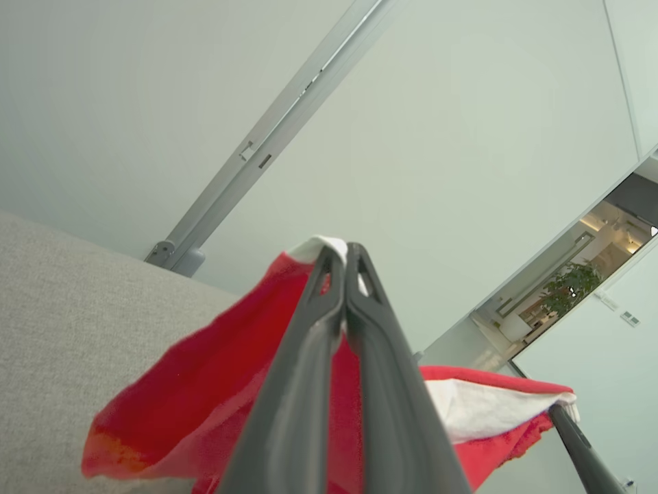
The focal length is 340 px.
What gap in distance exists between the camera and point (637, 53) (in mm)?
855

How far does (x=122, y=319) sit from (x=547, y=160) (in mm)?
1097

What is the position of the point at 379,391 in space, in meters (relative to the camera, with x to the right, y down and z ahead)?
(0.010, 0.027, 0.063)

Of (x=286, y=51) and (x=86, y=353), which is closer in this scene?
(x=86, y=353)

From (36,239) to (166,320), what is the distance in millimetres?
144

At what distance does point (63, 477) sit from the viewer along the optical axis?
192mm

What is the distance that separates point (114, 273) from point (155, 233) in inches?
13.24

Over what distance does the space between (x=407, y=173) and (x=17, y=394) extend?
2.495ft

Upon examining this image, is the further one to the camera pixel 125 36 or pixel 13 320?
pixel 125 36

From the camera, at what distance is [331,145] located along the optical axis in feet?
2.258

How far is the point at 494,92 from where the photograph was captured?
2.461ft

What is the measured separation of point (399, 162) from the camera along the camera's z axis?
2.540 feet

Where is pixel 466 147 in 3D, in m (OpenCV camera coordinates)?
(0.343, -0.248, 0.819)

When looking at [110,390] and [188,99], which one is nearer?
[110,390]

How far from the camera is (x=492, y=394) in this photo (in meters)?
0.214

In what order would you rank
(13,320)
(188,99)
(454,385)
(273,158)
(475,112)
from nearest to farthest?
(454,385) < (13,320) < (188,99) < (273,158) < (475,112)

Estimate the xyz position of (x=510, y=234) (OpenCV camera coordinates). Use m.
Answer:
(0.604, -0.044, 1.101)

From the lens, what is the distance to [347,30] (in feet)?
1.851

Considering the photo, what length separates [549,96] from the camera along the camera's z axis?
815mm

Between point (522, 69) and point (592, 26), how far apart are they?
0.681ft

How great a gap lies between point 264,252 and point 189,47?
0.439 metres

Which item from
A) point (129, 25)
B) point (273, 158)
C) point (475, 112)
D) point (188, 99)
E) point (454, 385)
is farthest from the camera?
point (475, 112)

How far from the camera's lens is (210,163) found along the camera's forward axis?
2.016 ft
